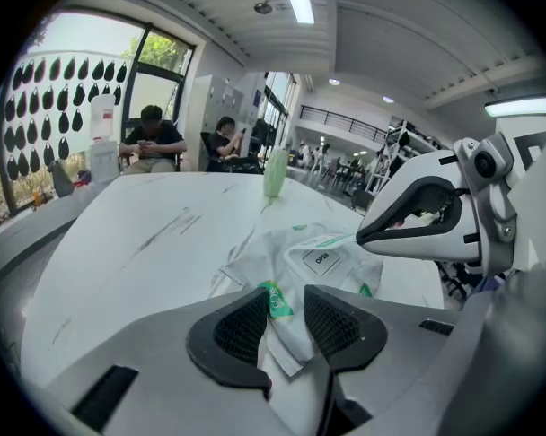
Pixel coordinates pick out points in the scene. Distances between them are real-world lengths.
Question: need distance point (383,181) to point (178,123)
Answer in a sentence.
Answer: The direct distance between point (383,181) and point (178,123) works out to 3.56 meters.

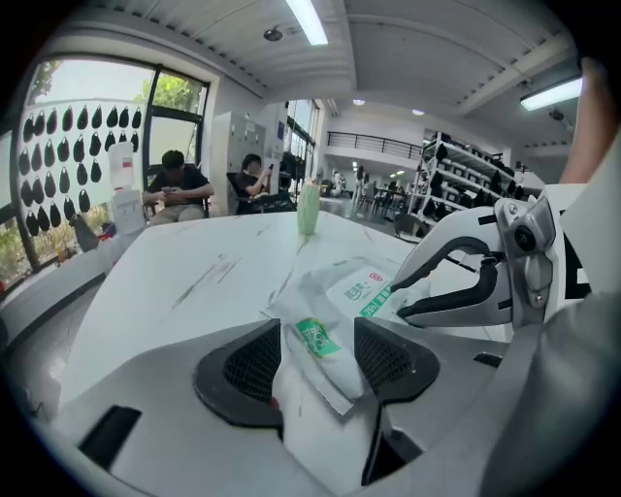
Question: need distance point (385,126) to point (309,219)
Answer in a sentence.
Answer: The direct distance between point (385,126) and point (309,219) works out to 6.87 meters.

